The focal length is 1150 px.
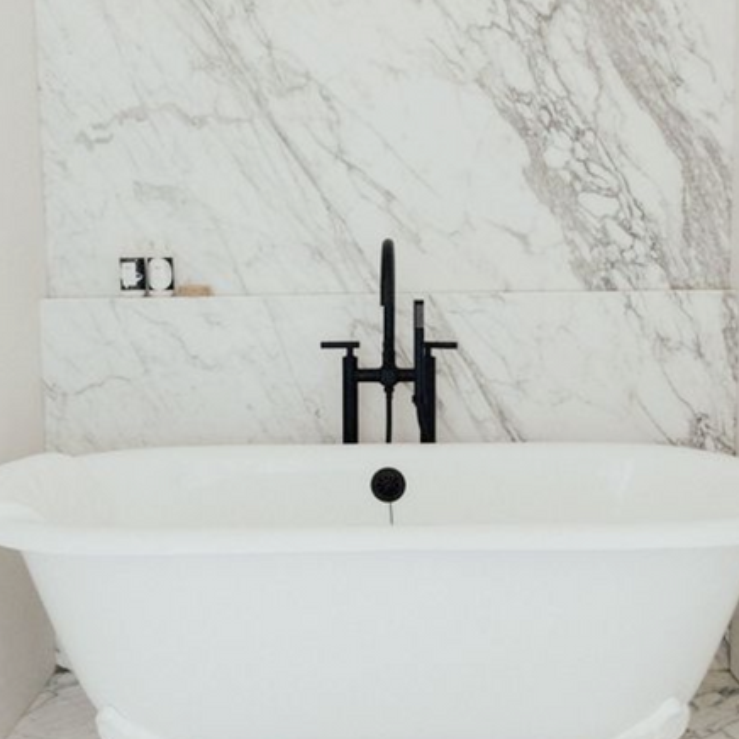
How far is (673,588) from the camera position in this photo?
185 cm

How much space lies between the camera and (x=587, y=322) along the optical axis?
2656 mm

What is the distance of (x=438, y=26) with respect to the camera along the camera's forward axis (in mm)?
2640

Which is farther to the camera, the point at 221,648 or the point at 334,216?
the point at 334,216

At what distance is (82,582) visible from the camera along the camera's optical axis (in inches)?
73.9

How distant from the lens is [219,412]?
2690 millimetres

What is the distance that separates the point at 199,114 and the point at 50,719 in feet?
4.58

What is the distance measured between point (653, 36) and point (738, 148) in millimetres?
327

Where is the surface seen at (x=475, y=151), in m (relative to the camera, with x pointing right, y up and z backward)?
(0.25, 0.51, -2.67)

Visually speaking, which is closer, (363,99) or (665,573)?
(665,573)

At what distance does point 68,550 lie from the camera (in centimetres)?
178

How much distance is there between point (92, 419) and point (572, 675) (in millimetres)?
1331

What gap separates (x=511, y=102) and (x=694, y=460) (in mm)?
935

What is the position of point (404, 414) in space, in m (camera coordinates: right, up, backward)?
(0.08, -0.11, -2.69)

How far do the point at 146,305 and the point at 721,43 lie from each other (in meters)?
1.47

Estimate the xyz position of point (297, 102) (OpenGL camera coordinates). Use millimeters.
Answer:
(-168, 623, -2665)

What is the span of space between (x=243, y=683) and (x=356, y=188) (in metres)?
1.23

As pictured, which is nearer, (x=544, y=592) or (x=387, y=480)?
(x=544, y=592)

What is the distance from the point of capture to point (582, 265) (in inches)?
106

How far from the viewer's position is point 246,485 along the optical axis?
8.02ft

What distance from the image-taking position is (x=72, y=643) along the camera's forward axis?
196cm
